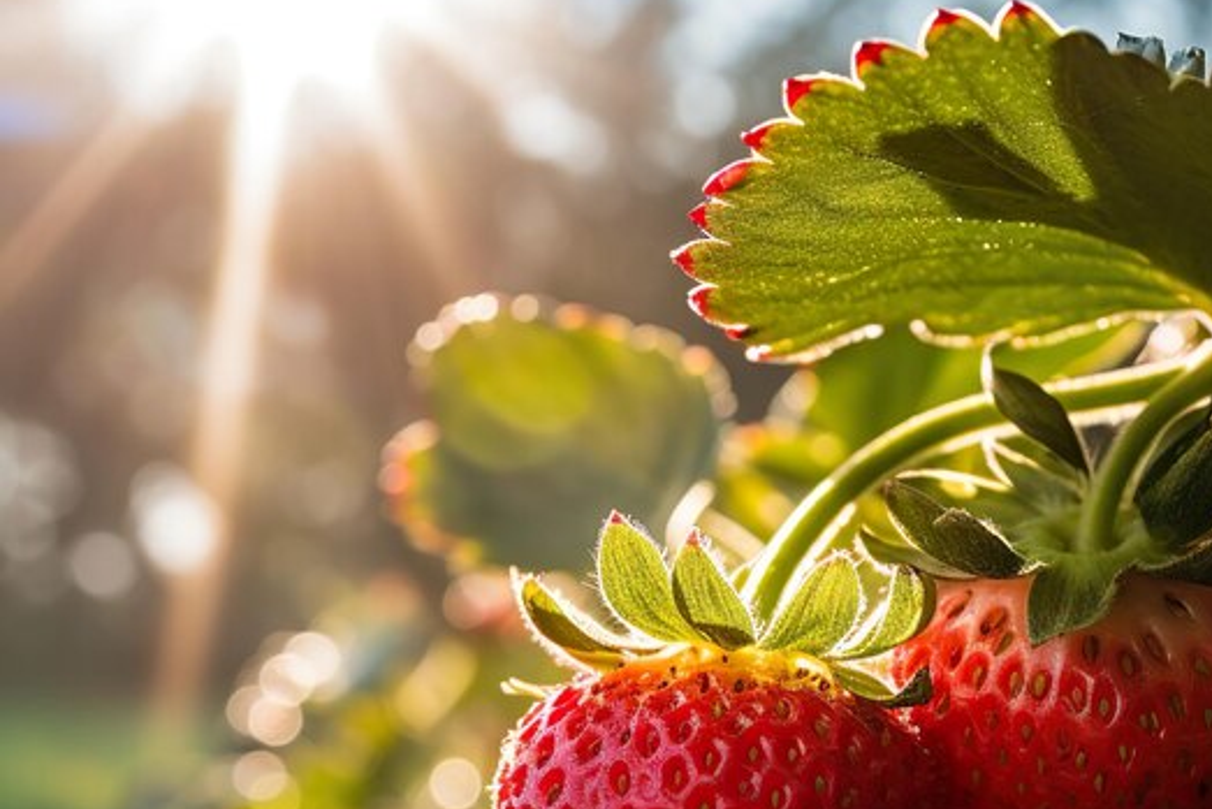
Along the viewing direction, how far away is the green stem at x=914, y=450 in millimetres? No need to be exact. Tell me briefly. About 227 mm.
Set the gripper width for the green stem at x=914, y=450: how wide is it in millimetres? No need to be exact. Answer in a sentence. It's about 3 mm across.
